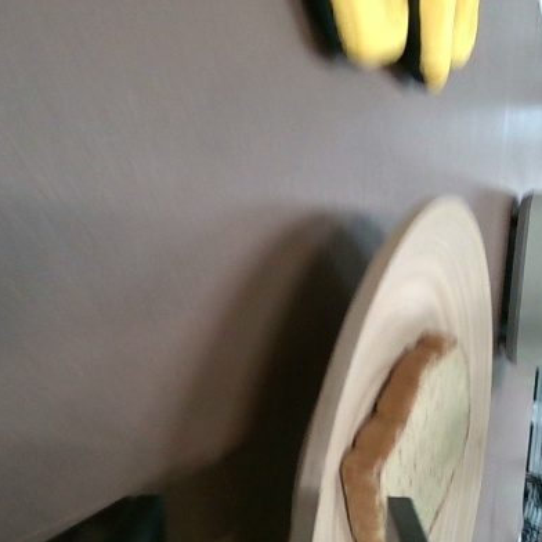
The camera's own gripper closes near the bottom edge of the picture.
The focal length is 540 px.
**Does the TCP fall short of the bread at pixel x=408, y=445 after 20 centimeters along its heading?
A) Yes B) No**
B

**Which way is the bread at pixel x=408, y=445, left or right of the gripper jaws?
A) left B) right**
B

